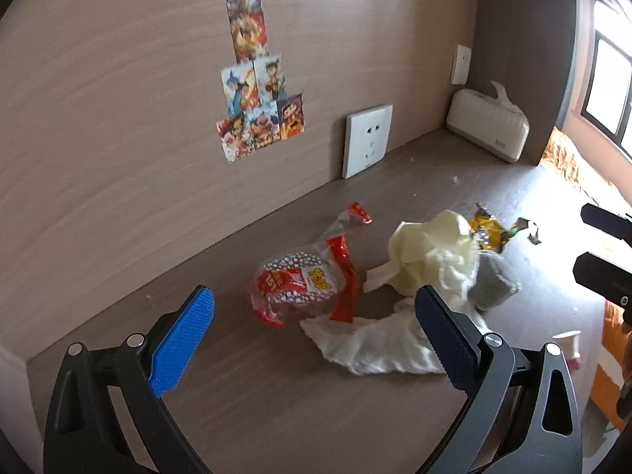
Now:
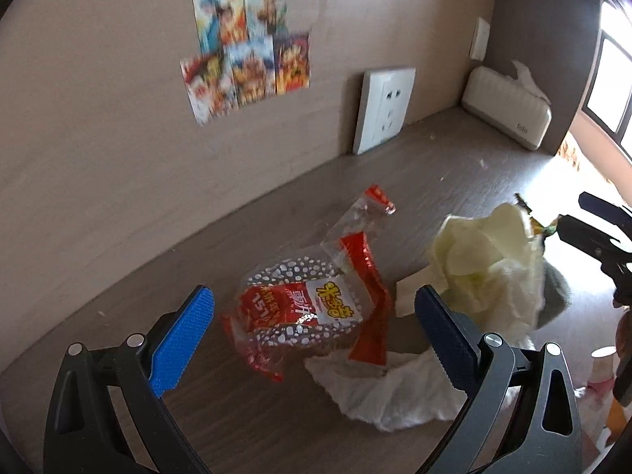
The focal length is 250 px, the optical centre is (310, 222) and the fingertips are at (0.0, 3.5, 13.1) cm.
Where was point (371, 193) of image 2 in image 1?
[352, 208]
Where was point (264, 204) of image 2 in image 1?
[274, 217]
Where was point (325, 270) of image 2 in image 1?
[314, 260]
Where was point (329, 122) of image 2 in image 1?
[321, 156]
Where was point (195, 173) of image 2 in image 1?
[226, 196]
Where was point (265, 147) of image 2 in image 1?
[274, 176]
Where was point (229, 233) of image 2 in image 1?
[249, 237]
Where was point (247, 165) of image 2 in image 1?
[262, 190]
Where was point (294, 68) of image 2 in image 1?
[293, 120]
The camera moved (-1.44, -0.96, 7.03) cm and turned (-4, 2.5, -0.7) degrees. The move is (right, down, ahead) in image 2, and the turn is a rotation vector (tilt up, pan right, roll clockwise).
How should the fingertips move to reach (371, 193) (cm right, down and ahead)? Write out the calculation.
In image 1: (352, 208)
Lens distortion: small
Corrected for the turn = (352, 208) rotated by (4, -2.5, 0.7) degrees = (341, 191)
Disparity in x = 341 - 371 = -30 px
Pixels from centre = 341 - 310 = 31 px
Depth = (focal length * move right - pixels from centre * move ahead) / disparity = (250 * (-1.44) - 31 * 7.03) / (-30) = (-360 - 217.93) / (-30) = -577.93 / (-30) = 19.3 cm
Right of the camera = (x - centre x) * depth / focal length = (371 - 310) * 19.3 / 250 = 4.7 cm
Down from the camera = (y - centre y) * depth / focal length = (193 - 222) * 19.3 / 250 = -2.2 cm
From the fingertips = (right, down, depth) - fingertips = (4.7, -2.2, 19.3) - (0.0, 3.5, 13.1) = (4.7, -5.7, 6.2) cm
Would closing now pinch that exact spot? no
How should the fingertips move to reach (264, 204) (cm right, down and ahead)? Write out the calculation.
In image 1: (274, 217)
Lens distortion: small
Corrected for the turn = (274, 217) rotated by (4, -2.5, 0.7) degrees = (263, 199)
Disparity in y = 199 - 204 = -5 px, too small to triangulate
Depth by eye ≈ 19.3 cm
Right of the camera = (x - centre x) * depth / focal length = (264 - 310) * 19.3 / 250 = -3.6 cm
Down from the camera = (y - centre y) * depth / focal length = (204 - 222) * 19.3 / 250 = -1.4 cm
From the fingertips = (right, down, depth) - fingertips = (-3.6, -1.4, 19.3) - (0.0, 3.5, 13.1) = (-3.6, -4.9, 6.2) cm
Would closing now pinch that exact spot? no
